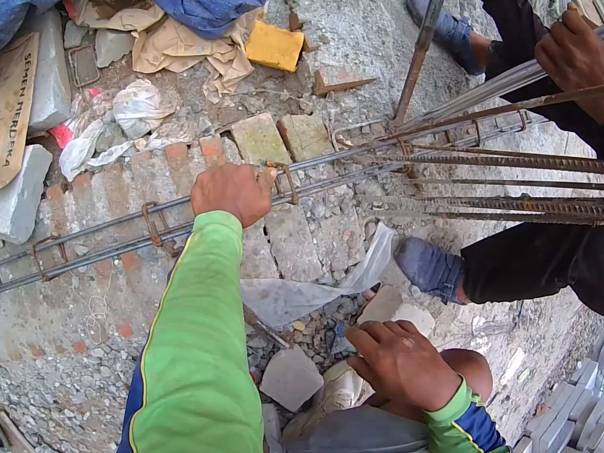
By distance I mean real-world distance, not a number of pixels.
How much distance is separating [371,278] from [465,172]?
34.9cm

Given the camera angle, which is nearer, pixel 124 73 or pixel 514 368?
pixel 124 73

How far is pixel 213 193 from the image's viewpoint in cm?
39.5

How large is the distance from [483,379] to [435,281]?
0.301 meters

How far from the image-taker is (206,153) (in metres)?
0.508

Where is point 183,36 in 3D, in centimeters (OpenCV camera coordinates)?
(-24.3, -38.4, 49.2)

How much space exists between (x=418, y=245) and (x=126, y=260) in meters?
0.587

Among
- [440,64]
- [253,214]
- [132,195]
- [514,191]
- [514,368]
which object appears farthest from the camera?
[514,368]

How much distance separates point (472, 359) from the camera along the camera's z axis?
37.1cm

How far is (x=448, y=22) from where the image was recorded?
0.537 meters

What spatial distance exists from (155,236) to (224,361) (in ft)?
0.853

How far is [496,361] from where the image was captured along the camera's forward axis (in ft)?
2.741

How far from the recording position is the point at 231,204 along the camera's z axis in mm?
391

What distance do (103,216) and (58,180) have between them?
0.147 meters

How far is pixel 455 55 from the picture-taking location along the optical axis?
59.5cm

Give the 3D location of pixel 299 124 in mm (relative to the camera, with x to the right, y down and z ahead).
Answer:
(-4, -194, 555)

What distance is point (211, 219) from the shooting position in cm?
35.4

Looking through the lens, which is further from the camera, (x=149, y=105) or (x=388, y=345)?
(x=149, y=105)

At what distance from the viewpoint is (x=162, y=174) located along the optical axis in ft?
1.594

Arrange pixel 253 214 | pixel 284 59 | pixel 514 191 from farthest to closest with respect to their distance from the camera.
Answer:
1. pixel 514 191
2. pixel 284 59
3. pixel 253 214

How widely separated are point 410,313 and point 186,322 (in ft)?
1.675

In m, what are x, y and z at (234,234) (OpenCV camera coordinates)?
(-0.079, 0.010, 0.348)

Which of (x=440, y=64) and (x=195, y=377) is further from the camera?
(x=440, y=64)
